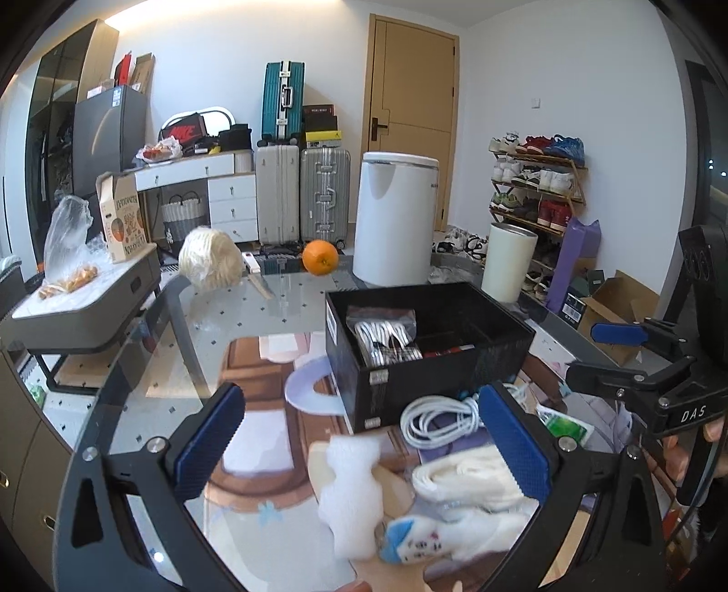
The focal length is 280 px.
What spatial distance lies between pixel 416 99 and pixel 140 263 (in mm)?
2467

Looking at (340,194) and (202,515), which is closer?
(202,515)

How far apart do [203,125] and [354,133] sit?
126.3 cm

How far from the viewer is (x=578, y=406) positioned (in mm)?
228

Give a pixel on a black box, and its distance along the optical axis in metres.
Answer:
(455, 380), 0.215 metres

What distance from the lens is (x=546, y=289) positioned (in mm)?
1406

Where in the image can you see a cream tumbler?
(508, 262)

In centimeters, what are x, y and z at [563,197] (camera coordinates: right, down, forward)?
(110.4, -57.8, 117.1)

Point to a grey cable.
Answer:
[436,418]

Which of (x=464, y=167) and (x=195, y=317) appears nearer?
(x=195, y=317)

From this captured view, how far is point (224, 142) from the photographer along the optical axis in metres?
1.496

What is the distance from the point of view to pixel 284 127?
1552 mm

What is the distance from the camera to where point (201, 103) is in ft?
5.051

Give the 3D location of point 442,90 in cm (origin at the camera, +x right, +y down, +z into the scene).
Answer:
(75.8, -200.1, 200.6)

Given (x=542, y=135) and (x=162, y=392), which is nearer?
(x=162, y=392)

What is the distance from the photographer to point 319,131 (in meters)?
1.702

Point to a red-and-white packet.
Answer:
[447, 351]

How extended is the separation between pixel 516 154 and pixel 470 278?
1.447 metres

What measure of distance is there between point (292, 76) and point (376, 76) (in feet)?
2.826

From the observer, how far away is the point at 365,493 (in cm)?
14.5

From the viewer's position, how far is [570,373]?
12.9 cm

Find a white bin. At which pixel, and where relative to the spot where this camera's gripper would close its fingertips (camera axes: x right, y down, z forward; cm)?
(396, 231), offset (5.5, -15.0, 31.0)
